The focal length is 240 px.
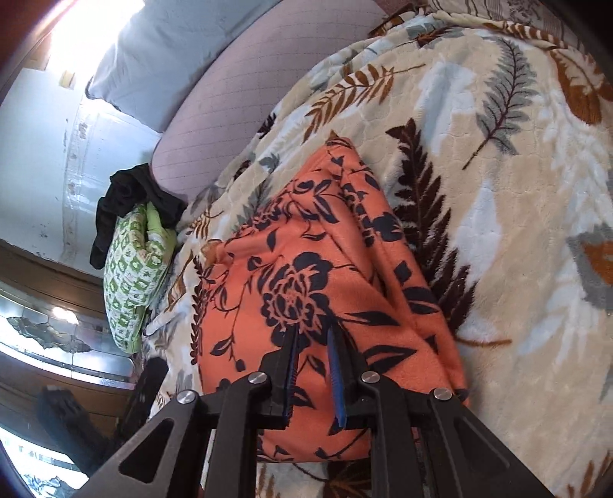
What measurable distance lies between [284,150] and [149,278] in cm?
44.4

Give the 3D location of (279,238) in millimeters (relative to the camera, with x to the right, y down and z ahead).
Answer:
(-27, -27, 200)

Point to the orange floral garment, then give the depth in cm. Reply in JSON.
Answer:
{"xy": [307, 276], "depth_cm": 15.0}

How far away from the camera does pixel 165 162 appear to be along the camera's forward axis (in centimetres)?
43.7

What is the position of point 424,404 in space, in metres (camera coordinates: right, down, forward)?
(0.037, 0.044, 0.061)

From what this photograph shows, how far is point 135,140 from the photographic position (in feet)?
1.796

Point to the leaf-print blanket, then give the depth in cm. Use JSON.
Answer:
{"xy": [498, 192], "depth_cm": 12.0}

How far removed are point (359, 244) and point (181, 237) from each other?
541mm

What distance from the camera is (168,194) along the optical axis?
1.548 feet

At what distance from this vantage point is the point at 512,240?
0.357ft

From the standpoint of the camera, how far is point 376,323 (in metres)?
0.119

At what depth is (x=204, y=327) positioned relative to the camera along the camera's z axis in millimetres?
230

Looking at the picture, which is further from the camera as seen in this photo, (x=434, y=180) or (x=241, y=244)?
(x=241, y=244)

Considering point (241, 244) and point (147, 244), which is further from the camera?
point (147, 244)

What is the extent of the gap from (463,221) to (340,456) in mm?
176

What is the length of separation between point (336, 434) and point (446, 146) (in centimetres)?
23.1

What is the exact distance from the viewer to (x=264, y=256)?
0.222m

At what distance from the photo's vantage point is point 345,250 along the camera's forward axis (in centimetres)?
14.3

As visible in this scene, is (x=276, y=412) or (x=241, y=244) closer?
(x=276, y=412)
